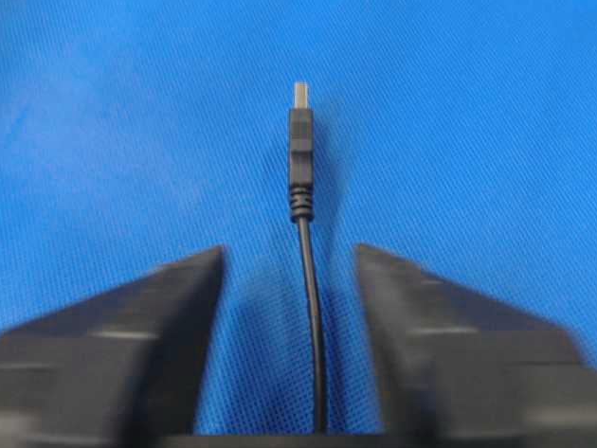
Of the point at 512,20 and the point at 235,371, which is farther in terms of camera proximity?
the point at 512,20

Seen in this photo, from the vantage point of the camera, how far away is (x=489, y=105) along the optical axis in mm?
213

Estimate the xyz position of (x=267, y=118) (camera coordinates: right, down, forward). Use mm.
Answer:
(-11, -36, 214)

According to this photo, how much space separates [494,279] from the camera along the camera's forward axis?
0.182m

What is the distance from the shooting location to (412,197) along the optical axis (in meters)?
0.195

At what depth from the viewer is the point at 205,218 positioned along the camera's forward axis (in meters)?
0.195

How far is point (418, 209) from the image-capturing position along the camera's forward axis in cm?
19.3

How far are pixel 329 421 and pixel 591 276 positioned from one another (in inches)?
3.46

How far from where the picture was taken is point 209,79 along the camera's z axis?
0.736 feet

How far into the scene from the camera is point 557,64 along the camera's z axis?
22.2 cm

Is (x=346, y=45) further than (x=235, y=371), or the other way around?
(x=346, y=45)

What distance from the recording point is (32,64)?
231 mm

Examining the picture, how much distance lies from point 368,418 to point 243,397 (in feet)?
0.112

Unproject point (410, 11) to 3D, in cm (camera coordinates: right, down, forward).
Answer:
(4.3, -8.2, 23.8)

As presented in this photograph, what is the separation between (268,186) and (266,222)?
0.044 ft

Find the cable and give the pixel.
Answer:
(313, 309)

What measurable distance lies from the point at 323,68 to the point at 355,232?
0.069m

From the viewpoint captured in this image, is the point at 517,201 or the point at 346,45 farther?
the point at 346,45
